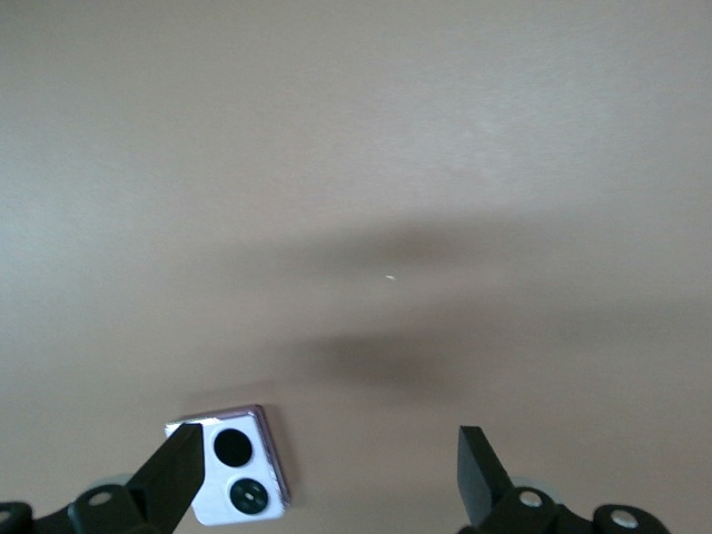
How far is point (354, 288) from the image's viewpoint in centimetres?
28.8

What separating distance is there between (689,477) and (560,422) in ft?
0.28

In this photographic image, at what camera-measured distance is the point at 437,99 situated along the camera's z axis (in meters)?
0.26

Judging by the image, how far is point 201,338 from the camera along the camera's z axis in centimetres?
31.5

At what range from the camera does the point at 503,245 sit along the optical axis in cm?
26.7

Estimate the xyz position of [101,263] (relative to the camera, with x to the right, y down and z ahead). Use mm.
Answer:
(-191, -6, 317)

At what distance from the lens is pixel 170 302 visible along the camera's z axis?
0.31 metres

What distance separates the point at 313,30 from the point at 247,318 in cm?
19.3

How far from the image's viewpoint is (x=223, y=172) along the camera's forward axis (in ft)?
0.95

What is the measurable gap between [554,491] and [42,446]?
404mm

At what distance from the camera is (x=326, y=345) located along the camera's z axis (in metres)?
0.30

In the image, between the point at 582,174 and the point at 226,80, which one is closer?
the point at 582,174

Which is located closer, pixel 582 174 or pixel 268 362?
pixel 582 174

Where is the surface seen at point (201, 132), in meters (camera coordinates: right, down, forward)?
(-0.105, -0.092, 0.286)

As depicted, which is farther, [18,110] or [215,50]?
[18,110]

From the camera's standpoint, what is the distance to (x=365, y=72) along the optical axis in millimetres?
261

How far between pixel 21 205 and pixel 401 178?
28.3 cm
